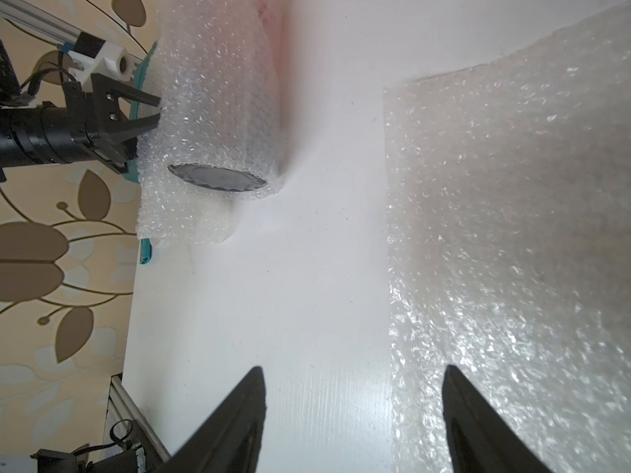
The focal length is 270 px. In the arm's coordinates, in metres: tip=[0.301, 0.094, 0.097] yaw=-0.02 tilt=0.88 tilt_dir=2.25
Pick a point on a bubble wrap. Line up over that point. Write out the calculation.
Bubble wrap: at (210, 74)
Going straight down, the gripper lands at: (439, 341)
Gap right in the picture ≈ -0.166 m
Gap up in the picture ≈ 0.205 m
Picture right, in the arm's axes = (cos(yaw), sin(yaw)) = (cos(-0.02), sin(-0.02)) = (1.000, -0.020)
Picture up, in the arm's axes = (-sin(yaw), cos(yaw)) = (0.020, 1.000)
Move = gap right × picture right + gap up × picture up = -0.166 × (1.000, -0.020) + 0.205 × (0.020, 1.000) = (-0.162, 0.208) m
Goal = tip + move = (0.301, 0.094) + (-0.162, 0.208) = (0.139, 0.302) m
Distance to move = √((-0.162)² + 0.208²) = 0.264 m
Lined up before moving (within 0.02 m)? 0.264 ≥ 0.02, so no
